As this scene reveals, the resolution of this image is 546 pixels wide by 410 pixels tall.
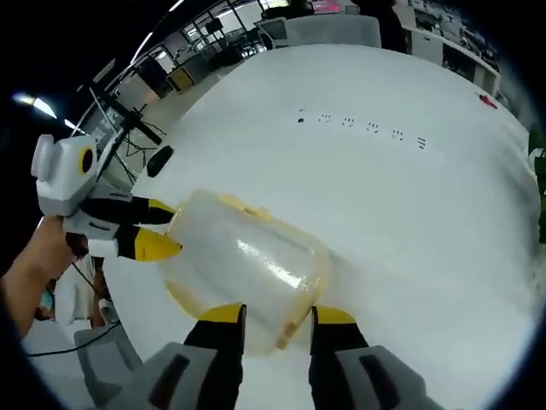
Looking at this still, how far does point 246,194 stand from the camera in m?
0.264

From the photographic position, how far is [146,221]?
185mm

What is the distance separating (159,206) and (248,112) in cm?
29.7

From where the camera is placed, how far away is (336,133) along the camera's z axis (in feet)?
0.825

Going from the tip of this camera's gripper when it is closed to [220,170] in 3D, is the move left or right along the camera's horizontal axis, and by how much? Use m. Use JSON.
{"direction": "left", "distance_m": 0.108}

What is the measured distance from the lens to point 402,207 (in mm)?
177

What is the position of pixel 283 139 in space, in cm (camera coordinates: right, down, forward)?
(1.6, -13.2, 28.3)

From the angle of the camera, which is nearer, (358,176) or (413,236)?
(413,236)

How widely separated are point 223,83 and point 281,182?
23.21 inches

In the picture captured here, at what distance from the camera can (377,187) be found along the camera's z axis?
19.8 cm

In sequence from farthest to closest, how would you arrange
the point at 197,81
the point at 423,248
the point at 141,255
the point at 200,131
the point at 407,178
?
1. the point at 197,81
2. the point at 200,131
3. the point at 407,178
4. the point at 423,248
5. the point at 141,255

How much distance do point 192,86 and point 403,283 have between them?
452.6 centimetres

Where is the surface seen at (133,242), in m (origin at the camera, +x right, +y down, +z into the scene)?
(-0.127, 0.022, 0.125)

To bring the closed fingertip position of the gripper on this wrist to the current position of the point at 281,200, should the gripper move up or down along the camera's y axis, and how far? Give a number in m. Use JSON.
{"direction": "up", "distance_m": 0.079}

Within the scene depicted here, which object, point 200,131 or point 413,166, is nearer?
point 413,166

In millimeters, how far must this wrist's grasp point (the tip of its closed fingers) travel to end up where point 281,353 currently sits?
105

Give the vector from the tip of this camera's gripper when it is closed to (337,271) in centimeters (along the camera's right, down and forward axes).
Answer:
(5.7, 0.2, 5.3)

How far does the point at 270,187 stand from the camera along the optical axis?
254mm

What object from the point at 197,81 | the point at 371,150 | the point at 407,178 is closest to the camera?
the point at 407,178

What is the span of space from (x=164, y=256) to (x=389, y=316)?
236 millimetres

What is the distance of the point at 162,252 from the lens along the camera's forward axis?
0.142 metres

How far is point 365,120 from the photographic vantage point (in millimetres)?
242

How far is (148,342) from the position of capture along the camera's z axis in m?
0.225

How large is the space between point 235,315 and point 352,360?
66mm

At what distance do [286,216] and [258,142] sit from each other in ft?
0.522

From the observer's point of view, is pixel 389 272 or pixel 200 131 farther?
pixel 200 131

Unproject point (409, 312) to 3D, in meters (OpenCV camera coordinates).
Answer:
(0.145, 0.101, 0.132)
